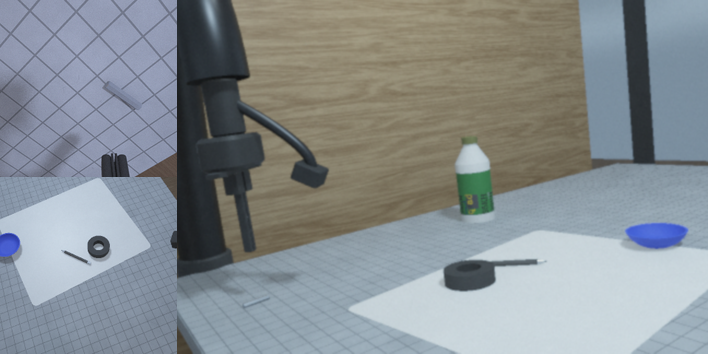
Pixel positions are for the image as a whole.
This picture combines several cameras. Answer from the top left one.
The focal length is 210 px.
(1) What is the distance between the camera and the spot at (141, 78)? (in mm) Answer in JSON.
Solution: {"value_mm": 161}
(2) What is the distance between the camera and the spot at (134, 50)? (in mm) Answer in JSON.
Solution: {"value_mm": 150}
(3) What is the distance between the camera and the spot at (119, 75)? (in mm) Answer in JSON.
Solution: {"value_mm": 160}
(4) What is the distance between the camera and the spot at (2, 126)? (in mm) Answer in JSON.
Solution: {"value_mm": 188}
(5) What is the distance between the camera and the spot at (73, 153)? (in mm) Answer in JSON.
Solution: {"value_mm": 201}
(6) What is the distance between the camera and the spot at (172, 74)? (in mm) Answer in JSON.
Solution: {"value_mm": 158}
